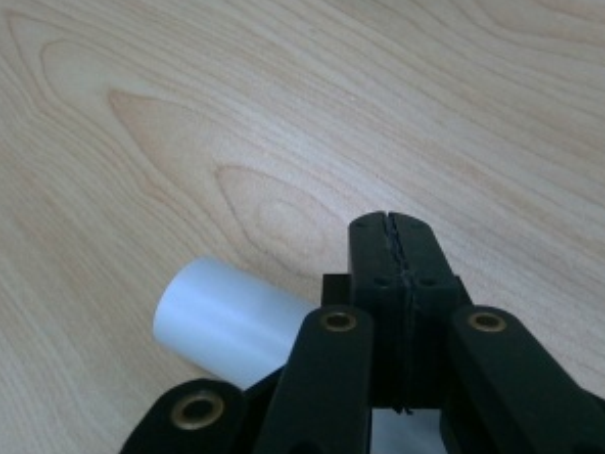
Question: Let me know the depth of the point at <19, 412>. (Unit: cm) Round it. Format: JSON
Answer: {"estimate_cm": 14}

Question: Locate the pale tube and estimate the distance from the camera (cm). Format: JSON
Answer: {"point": [223, 322], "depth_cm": 10}

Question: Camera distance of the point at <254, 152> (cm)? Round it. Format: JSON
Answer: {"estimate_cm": 15}

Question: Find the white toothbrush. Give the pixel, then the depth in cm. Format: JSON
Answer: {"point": null, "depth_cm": null}

